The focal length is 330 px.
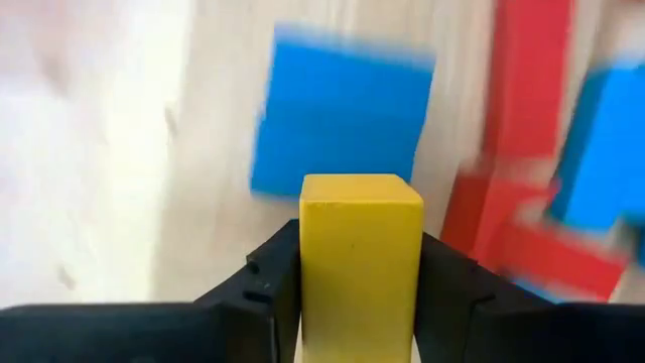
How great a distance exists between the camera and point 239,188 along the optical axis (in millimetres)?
148

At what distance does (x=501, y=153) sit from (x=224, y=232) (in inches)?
5.13

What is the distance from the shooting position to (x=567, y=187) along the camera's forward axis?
0.15 metres

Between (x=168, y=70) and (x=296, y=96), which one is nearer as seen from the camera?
(x=296, y=96)

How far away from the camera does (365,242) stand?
76 millimetres

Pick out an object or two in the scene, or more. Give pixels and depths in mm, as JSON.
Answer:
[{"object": "yellow block", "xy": [360, 218], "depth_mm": 74}]

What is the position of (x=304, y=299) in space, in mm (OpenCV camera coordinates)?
(-5, 28, 79)

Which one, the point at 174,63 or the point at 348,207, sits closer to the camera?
the point at 348,207

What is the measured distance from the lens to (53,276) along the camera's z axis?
0.474 ft

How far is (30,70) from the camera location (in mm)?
137

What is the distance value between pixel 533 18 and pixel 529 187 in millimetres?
74

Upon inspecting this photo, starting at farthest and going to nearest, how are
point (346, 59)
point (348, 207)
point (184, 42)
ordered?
1. point (184, 42)
2. point (346, 59)
3. point (348, 207)

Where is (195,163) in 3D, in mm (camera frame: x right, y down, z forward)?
(-58, -9, 146)

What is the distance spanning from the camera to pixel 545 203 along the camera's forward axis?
15.6cm

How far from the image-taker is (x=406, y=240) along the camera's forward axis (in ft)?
0.25

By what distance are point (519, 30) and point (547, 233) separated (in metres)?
0.09

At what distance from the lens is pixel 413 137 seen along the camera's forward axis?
0.409 feet

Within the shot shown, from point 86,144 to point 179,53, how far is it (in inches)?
2.24
